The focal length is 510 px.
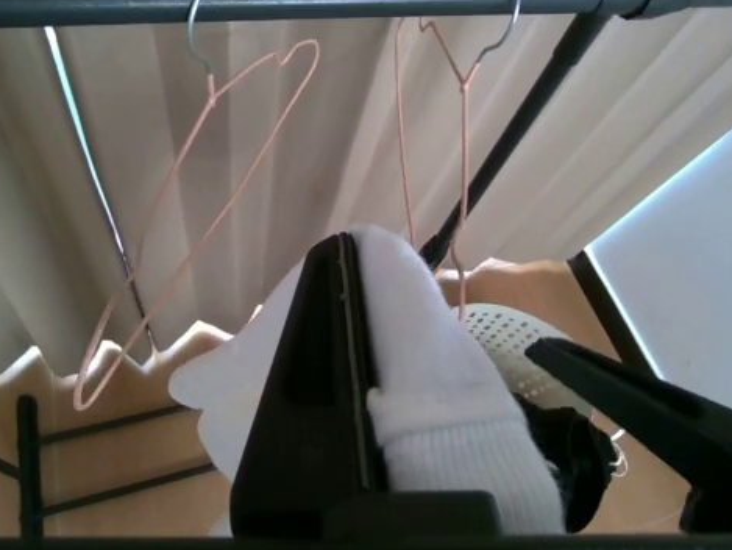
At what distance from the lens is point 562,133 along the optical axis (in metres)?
0.94

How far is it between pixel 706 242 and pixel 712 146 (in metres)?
0.21

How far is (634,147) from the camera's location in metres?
1.05

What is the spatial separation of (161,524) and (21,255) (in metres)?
0.68

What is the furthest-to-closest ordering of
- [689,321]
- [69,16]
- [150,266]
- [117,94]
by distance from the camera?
[689,321]
[150,266]
[117,94]
[69,16]

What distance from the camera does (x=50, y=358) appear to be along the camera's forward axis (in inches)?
46.27

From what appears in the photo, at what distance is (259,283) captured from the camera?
1163 mm

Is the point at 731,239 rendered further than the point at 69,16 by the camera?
Yes

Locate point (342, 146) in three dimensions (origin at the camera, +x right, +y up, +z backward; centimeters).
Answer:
(-4.0, 21.0, -82.8)

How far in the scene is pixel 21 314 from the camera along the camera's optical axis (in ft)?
3.18

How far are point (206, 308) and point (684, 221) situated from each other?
3.728ft

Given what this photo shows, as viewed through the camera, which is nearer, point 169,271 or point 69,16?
point 69,16

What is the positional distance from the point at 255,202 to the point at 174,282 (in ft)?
0.98

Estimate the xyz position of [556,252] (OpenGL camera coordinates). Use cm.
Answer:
(52.8, 6.4, -147.1)

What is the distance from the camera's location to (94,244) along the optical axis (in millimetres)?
852

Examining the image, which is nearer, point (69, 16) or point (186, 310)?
point (69, 16)

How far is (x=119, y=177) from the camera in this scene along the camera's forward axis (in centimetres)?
73.4

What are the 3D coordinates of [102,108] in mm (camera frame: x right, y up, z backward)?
(-340, 215, -623)

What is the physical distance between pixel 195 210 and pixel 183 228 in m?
0.06

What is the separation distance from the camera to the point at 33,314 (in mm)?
985

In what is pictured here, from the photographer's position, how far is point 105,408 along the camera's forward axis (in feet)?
3.92

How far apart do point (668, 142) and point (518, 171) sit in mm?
318

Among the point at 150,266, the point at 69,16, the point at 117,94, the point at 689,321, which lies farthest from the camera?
the point at 689,321
